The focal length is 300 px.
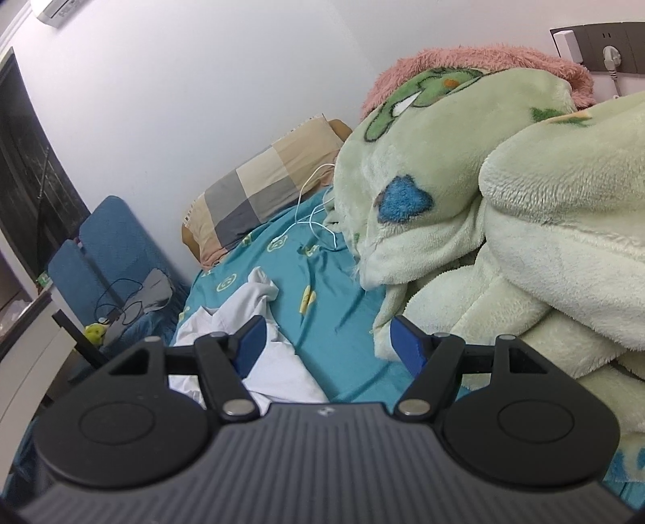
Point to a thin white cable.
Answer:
[297, 209]

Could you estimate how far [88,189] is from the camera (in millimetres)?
1155

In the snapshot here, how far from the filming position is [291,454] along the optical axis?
4.5cm

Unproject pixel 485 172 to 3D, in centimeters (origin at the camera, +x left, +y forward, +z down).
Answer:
(-10.3, 17.4, -5.2)

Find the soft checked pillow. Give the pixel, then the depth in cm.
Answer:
(262, 190), 104.7 cm

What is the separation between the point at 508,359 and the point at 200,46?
1460 millimetres

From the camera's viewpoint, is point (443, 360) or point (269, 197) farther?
point (269, 197)

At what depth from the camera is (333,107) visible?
1.205 m

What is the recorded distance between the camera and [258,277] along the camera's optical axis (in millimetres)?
598

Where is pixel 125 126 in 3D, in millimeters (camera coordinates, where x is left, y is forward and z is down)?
(946, 1079, -584)

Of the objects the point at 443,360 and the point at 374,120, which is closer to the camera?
the point at 443,360

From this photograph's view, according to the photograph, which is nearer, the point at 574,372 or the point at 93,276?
the point at 574,372

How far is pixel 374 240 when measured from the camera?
0.293 metres

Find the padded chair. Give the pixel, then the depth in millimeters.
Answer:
[105,250], 1225 millimeters

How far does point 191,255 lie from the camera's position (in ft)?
4.474

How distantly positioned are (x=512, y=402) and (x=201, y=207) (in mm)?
1221

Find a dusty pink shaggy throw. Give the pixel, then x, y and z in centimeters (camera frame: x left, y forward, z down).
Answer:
[476, 65], at (-19.6, 30.7, -24.7)

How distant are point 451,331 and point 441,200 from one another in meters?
0.103

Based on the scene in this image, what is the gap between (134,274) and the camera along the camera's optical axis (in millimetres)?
1282

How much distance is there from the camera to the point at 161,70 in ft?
3.329

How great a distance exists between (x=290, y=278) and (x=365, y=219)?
309 millimetres
